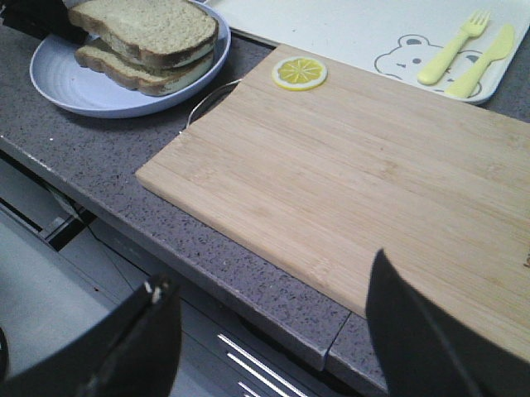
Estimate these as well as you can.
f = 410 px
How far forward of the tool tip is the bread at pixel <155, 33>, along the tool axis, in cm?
36.3 cm.
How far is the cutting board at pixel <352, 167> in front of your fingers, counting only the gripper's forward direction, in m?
0.239 m.
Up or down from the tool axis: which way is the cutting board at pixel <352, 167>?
Down.
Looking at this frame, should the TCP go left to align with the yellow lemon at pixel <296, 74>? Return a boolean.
False
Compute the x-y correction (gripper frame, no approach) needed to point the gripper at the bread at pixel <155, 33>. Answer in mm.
119 mm left and 73 mm up.
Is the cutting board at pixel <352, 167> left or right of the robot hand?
Right.
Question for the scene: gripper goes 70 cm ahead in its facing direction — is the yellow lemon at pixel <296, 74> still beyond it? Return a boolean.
False
